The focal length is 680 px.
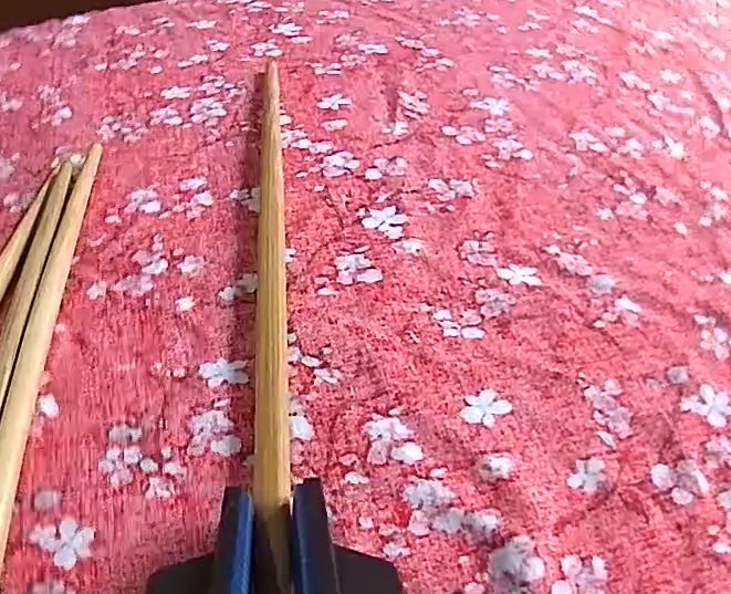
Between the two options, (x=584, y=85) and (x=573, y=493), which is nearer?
(x=573, y=493)

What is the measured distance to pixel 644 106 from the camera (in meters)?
0.24

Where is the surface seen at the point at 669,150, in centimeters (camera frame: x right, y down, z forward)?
(10.8, -5.2, 22.1)

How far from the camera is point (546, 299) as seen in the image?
0.17 metres

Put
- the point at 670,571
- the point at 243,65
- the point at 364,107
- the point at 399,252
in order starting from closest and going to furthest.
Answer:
the point at 670,571
the point at 399,252
the point at 364,107
the point at 243,65

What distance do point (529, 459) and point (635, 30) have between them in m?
0.24

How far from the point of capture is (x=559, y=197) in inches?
7.88

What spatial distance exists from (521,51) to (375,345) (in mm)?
168

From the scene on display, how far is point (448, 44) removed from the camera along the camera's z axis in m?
0.27

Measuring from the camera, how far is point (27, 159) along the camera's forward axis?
215 mm

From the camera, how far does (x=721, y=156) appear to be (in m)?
0.22

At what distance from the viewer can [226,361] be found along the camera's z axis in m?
0.16

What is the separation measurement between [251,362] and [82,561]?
0.194 ft

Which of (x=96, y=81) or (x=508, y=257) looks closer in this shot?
(x=508, y=257)

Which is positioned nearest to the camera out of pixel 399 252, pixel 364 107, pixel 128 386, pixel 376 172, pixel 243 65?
pixel 128 386

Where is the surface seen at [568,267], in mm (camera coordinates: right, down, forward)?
(55, -8, 180)

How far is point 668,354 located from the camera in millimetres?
158

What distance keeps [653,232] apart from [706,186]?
4.0cm

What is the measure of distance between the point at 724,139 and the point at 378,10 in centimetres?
15.9

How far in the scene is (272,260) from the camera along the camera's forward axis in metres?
0.17

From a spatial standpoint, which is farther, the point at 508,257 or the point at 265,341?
the point at 508,257

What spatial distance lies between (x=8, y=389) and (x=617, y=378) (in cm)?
14.3

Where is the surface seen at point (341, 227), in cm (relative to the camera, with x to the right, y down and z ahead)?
(-0.7, -1.9, 18.9)
